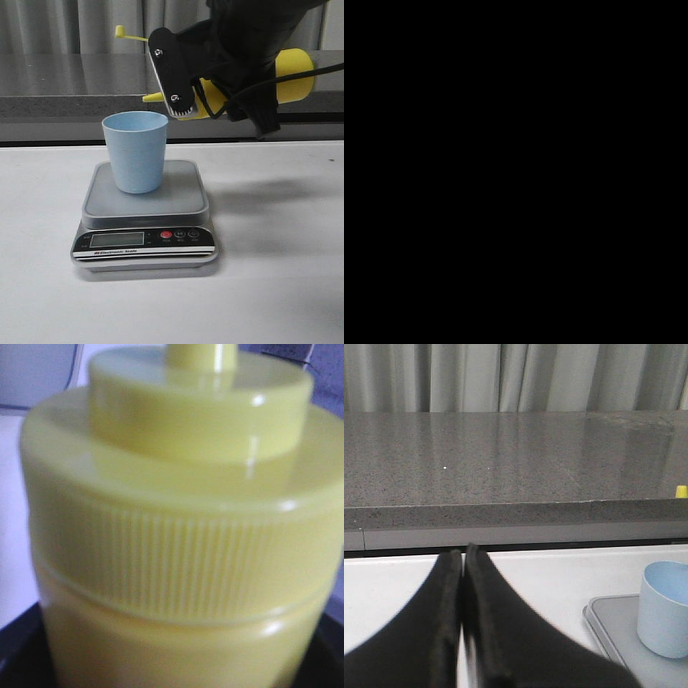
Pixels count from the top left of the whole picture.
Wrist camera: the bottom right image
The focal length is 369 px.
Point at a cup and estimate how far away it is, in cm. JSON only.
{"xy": [674, 609], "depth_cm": 36.3}
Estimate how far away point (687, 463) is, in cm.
76.3
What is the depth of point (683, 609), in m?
0.358
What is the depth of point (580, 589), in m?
0.554
